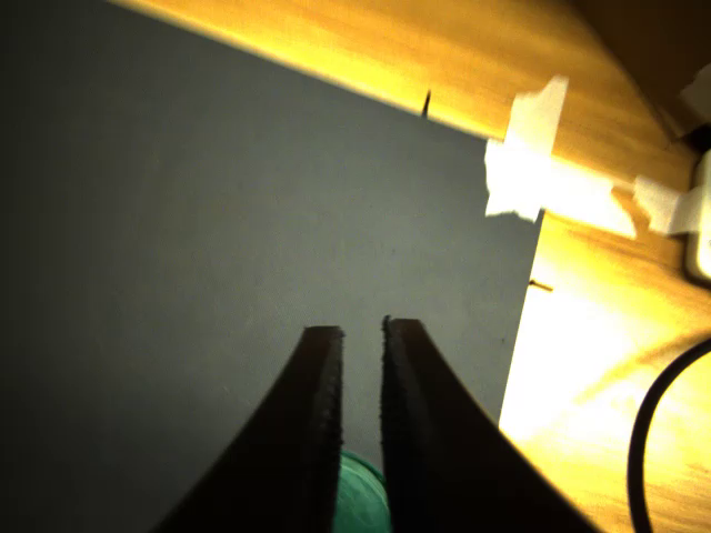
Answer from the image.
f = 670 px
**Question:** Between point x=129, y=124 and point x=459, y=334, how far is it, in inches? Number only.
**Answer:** 6.1

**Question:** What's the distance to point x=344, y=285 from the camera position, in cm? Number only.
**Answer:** 26.9

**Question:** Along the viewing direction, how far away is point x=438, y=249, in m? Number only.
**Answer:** 0.277

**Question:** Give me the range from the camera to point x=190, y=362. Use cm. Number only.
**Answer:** 25.4

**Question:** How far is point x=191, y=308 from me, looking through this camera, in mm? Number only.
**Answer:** 257

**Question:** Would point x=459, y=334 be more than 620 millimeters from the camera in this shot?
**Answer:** No.

